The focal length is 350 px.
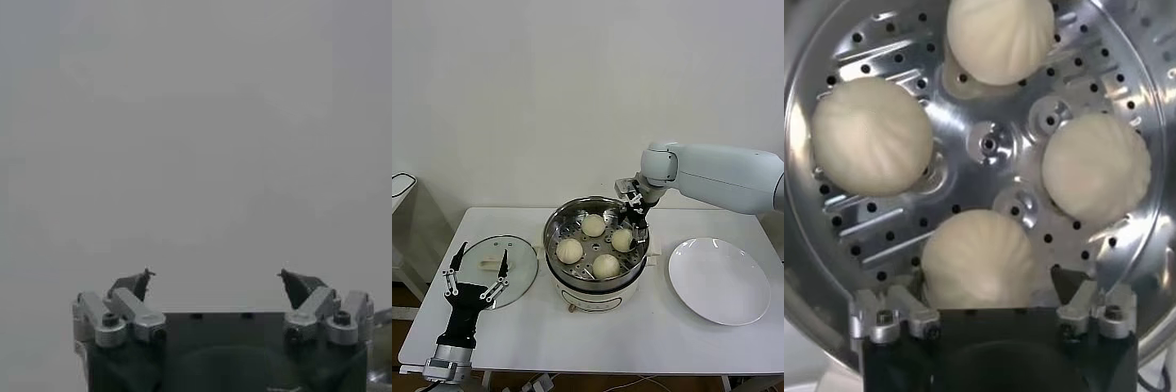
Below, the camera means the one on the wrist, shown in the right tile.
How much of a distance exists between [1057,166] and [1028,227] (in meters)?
0.052

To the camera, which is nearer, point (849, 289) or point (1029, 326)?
point (1029, 326)

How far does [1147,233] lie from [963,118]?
0.162m

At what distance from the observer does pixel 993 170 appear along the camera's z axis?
0.256m

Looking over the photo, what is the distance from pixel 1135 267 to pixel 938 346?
0.179 metres

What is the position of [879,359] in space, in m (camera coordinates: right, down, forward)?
(-0.039, 0.063, 0.133)

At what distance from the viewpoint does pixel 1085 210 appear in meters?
0.234

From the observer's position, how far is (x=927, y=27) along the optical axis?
0.855 ft

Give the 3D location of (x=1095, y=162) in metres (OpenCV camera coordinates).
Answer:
(0.074, -0.022, 0.226)

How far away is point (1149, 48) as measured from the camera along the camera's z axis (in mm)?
260

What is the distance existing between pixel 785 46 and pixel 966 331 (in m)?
0.203

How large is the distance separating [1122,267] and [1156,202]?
0.179ft

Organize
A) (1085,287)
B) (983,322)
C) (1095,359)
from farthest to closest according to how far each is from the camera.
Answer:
(1085,287) > (983,322) > (1095,359)

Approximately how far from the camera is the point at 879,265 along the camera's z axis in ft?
0.800

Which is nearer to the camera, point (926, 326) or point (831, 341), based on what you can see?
point (926, 326)

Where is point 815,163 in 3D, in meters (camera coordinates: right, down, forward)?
(-0.111, -0.022, 0.237)

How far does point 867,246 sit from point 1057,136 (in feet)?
0.497

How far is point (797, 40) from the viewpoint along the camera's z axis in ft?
0.740

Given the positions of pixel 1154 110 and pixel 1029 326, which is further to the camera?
pixel 1154 110

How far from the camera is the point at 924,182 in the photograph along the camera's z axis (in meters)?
0.249

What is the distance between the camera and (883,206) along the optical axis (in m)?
0.243

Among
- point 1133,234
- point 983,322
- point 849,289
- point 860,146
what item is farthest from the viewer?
point 1133,234

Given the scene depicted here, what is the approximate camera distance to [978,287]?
0.224 meters
